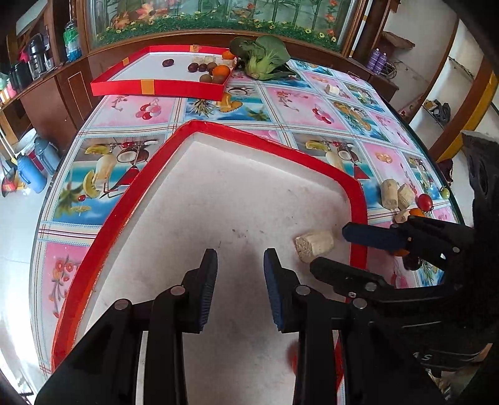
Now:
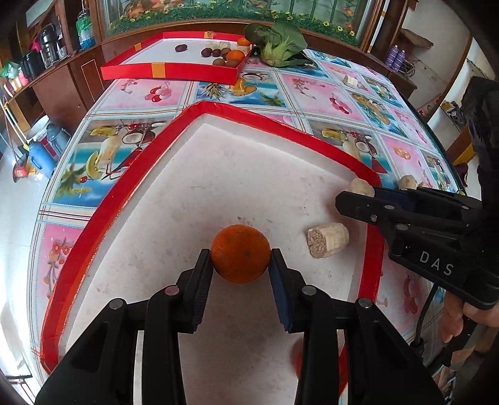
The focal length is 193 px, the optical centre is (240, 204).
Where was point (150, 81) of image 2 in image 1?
[140, 97]
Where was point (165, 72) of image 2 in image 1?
[154, 88]
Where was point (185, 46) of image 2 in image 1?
[171, 61]
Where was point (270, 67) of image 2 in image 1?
[255, 80]
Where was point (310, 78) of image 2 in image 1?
[293, 90]
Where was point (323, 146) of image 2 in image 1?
[308, 160]
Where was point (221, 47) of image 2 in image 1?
[207, 61]
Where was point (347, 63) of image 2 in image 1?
[329, 71]
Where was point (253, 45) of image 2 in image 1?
[238, 59]
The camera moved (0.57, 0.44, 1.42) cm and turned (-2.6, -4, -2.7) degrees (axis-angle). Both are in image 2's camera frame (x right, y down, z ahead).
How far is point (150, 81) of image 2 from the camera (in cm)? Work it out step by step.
Same point in image 1: (140, 97)
Lens distortion: too large to triangulate
Depth by eye ≈ 24.4 cm
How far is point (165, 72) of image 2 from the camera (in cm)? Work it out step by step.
Same point in image 1: (154, 88)
Lens distortion: too large to triangulate
Depth by eye ≈ 23.2 cm
